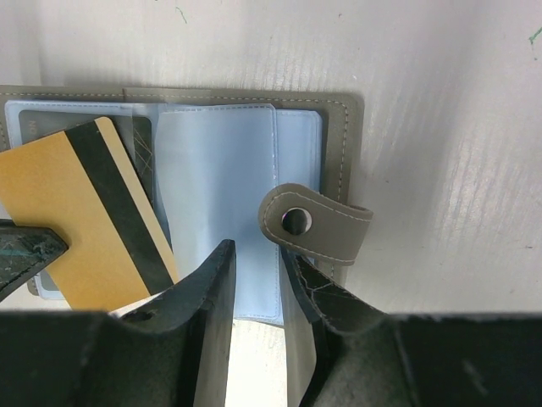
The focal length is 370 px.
[INFO] the snap strap at pixel (311,222) to the sleeves at pixel (218,170) straight line: 4.7 cm
[INFO] the sleeves at pixel (218,170) distance from lens: 14.7 cm
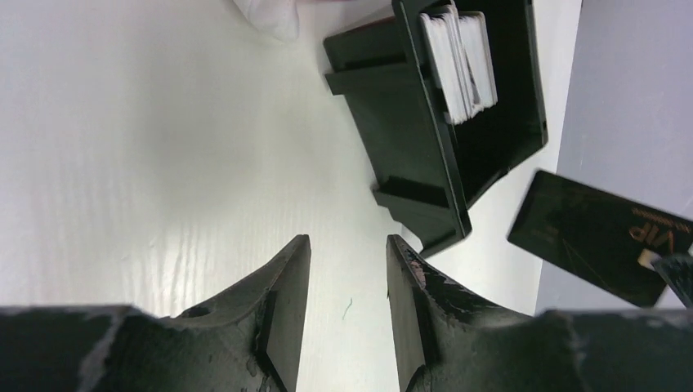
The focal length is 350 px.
[INFO] pixel (158,123) to pixel (233,22) straight line: 6.5 cm
[INFO] the card at pixel (592,236) distance from lens: 20.2 cm
